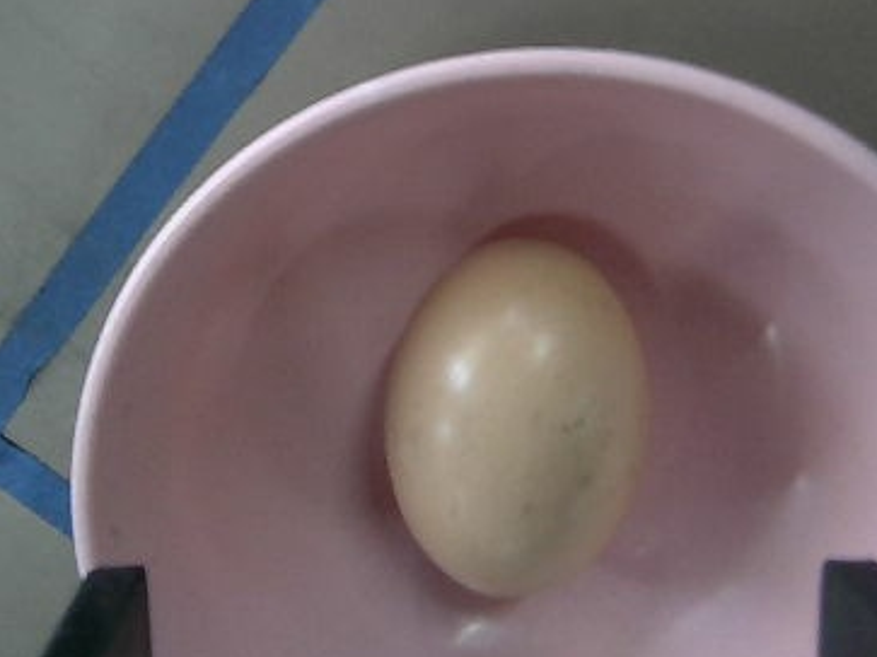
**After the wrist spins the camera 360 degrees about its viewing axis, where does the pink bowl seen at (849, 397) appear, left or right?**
Right.

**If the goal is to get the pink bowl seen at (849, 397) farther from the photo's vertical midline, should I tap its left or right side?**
Left.

